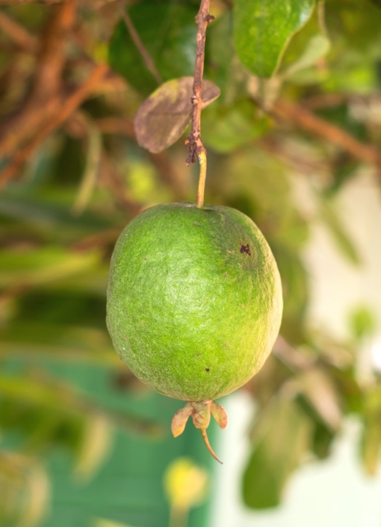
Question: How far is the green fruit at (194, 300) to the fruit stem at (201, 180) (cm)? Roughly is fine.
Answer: Roughly 3 centimeters.

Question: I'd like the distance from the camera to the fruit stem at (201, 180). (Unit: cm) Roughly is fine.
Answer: Looks like 26 centimeters.

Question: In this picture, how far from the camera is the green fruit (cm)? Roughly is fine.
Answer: It's about 25 centimeters away.

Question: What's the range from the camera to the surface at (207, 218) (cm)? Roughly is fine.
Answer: Its depth is about 26 centimeters.

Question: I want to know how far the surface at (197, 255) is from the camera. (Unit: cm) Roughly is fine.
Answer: Roughly 25 centimeters.

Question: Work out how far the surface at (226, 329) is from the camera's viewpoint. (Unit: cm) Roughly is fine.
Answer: About 25 centimeters from the camera.

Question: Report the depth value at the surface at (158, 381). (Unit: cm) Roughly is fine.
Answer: 25 centimeters, roughly.

